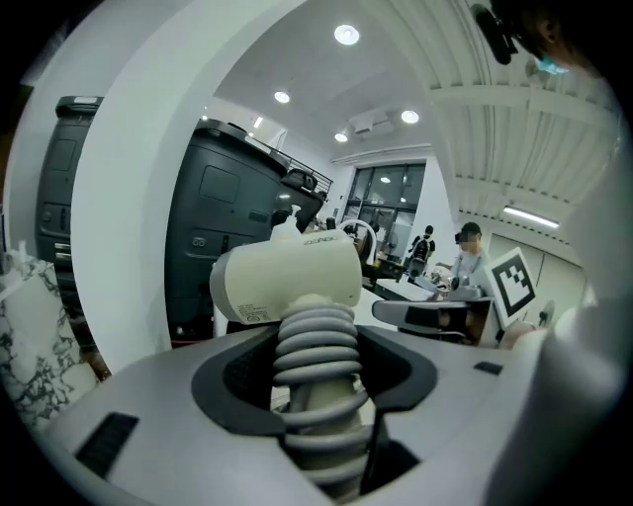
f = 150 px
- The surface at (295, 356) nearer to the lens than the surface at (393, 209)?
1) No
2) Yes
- 2
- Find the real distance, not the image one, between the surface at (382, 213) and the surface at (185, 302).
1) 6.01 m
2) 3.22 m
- 1
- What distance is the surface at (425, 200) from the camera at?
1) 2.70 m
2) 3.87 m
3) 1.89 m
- 2
